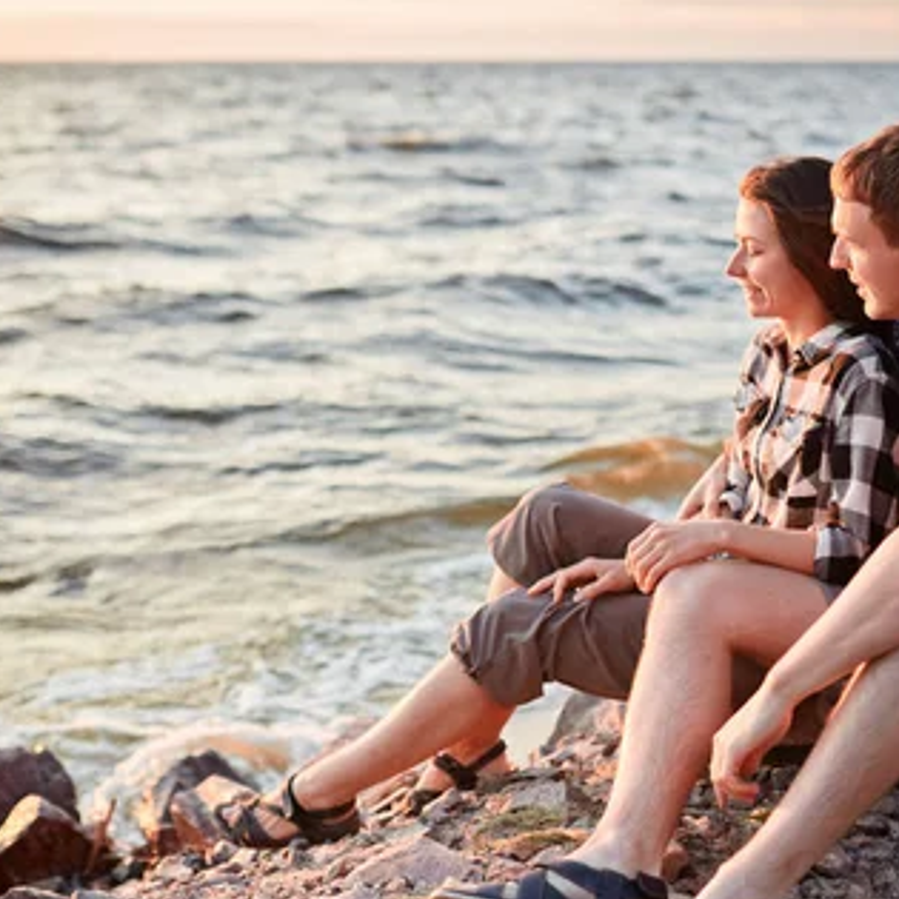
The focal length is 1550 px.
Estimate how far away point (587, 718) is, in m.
5.05
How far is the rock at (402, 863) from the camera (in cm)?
348.2
